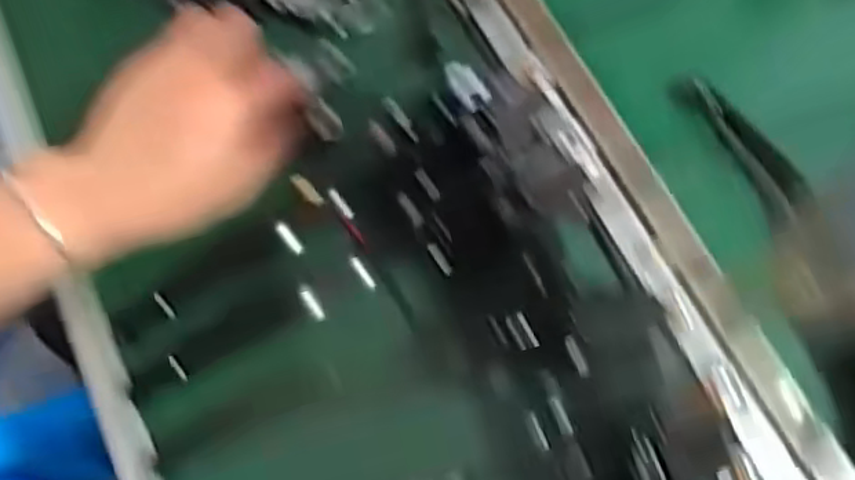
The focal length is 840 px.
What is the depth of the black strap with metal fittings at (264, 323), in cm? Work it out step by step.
Edge pixels: (135, 379), (370, 272)
Physical size ≈ 12.7 cm
Size in pixels = √((370 − 135)² + (379 − 272)²) = 258 px
Distance = focal length × physical size ÷ size in pixels = 840 × 12.7 ÷ 258 = 41.3 cm
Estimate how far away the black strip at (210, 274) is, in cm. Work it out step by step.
Edge pixels: (114, 335), (276, 231)
Physical size ≈ 9.5 cm
Size in pixels = √((276 − 114)² + (335 − 231)²) = 193 px
Distance = focal length × physical size ÷ size in pixels = 840 × 9.5 ÷ 193 = 41.3 cm
